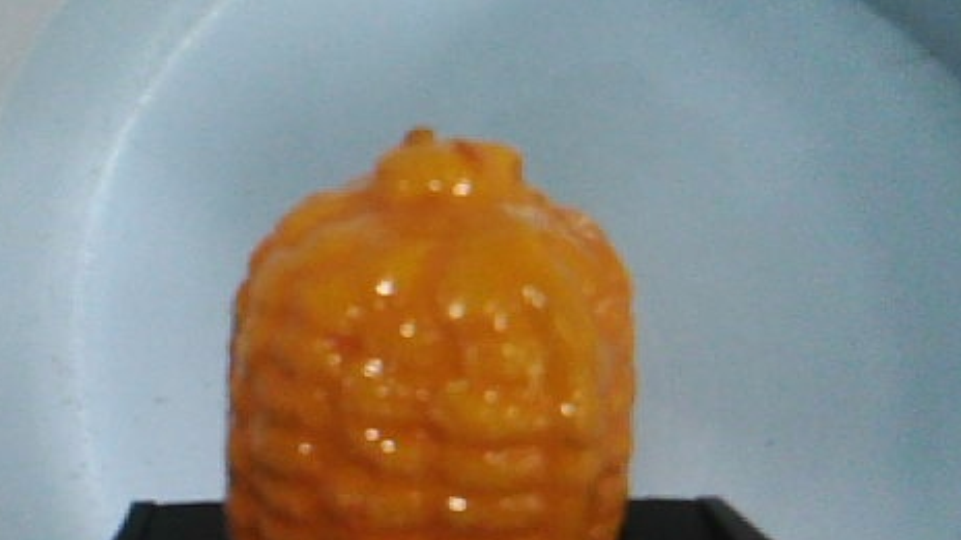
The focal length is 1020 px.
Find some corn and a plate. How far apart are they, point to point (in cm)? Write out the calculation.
Corn: at (431, 431), depth ≈ 9.1 cm
Plate: at (736, 44), depth ≈ 14.7 cm
Offset in the image plane ≈ 6.6 cm
Depth offset = 14.7 - 9.1 = 5.6 cm
Distance = √(offset in the image plane² + depth offset²) = √(6.6² + 5.6²) = 8.7 cm
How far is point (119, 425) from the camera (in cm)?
18.7
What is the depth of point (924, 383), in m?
0.144
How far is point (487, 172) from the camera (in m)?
0.100
